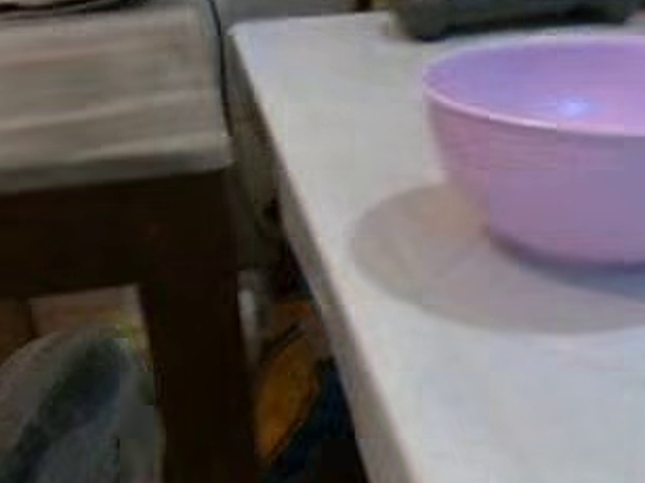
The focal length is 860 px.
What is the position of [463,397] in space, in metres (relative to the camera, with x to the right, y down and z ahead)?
(0.042, 0.046, 0.247)

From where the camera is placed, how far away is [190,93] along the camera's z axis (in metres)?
0.55

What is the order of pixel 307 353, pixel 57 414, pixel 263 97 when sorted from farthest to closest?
pixel 307 353 → pixel 263 97 → pixel 57 414

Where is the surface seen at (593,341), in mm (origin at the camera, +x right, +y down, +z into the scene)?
(88, 32, 271)

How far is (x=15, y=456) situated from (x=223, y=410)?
1.679 feet

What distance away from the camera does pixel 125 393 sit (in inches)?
3.71

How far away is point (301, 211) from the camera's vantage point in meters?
0.39

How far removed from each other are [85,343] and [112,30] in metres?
0.68

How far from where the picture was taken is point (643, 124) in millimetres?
362

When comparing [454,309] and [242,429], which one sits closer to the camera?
[454,309]

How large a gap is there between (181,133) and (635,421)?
31.9 cm

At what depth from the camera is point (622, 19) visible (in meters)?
0.69

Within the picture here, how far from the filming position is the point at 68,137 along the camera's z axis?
48.5 centimetres

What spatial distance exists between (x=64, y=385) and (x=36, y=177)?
0.40 meters

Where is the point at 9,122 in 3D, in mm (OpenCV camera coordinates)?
(-181, -67, 513)

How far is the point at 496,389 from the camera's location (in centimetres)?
25.0

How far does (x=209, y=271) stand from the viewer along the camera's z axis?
0.51 m

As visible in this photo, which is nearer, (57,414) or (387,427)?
(57,414)

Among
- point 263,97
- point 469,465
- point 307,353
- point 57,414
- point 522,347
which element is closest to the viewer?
point 57,414

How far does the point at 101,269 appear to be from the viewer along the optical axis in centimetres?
50.2

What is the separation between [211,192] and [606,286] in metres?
0.25

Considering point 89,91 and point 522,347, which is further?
point 89,91

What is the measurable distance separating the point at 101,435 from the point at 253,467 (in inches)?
21.00
